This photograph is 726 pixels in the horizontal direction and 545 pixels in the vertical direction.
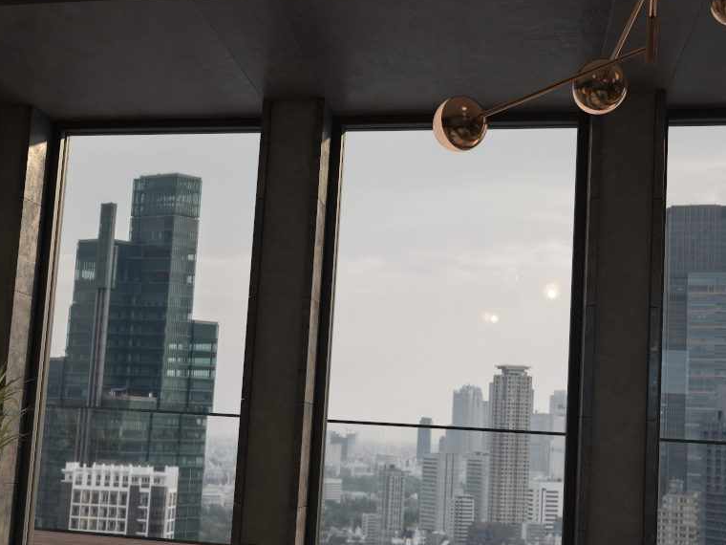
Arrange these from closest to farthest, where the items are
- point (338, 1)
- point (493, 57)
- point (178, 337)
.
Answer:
point (338, 1), point (493, 57), point (178, 337)

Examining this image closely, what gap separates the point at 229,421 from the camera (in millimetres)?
5124

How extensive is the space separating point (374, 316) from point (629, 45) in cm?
200

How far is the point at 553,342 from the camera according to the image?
4.89 metres

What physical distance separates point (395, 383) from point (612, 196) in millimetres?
1613

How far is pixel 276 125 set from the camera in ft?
17.0

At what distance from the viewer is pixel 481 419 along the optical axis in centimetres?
487

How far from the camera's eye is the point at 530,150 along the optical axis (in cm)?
516

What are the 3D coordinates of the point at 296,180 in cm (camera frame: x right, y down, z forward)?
(-40, -54, 509)

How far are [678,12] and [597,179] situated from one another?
993 millimetres

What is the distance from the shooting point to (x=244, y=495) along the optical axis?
474 centimetres

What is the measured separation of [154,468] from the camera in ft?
16.9

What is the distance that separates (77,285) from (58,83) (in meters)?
1.25

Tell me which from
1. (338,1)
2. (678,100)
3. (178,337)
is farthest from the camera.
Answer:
(178,337)

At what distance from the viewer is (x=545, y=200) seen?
508 cm

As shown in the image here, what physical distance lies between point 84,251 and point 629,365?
11.4ft

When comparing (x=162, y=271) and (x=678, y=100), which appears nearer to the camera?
(x=678, y=100)

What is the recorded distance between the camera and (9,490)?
5124 millimetres

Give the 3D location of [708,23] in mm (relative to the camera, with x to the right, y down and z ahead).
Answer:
(1591, -1136, 4097)

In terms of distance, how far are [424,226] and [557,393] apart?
1.27 meters

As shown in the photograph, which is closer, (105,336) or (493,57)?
(493,57)

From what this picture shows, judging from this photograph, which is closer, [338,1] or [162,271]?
[338,1]

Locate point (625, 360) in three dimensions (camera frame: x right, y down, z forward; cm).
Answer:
(141, 48, 454)
